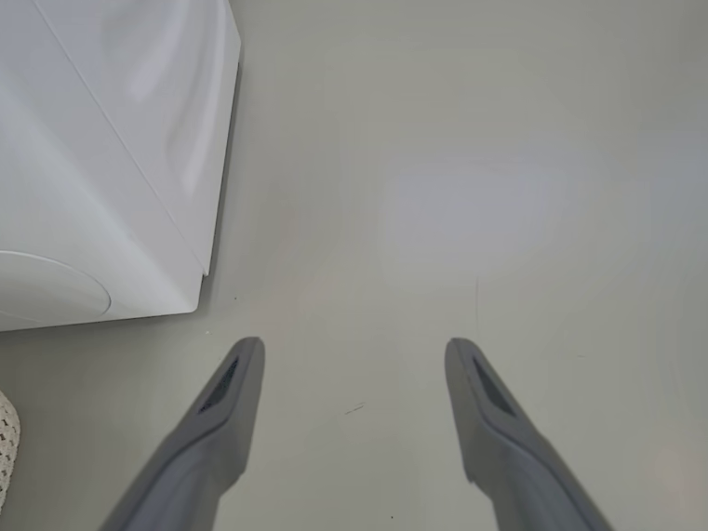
Q: does the spot at pixel [552, 179] sit closer to the lens than the spot at pixel [36, 518] does
A: nope
Q: If you stretched a string from the spot at pixel [452, 33] straight to the spot at pixel [589, 141], how long would it be?
A: 23.0 centimeters
Q: Which is the far one, the spot at pixel [84, 34] or the spot at pixel [484, 142]?
A: the spot at pixel [484, 142]
Q: For the spot at pixel [97, 28] and the spot at pixel [452, 33], whose distance to the camera is larger?
A: the spot at pixel [452, 33]
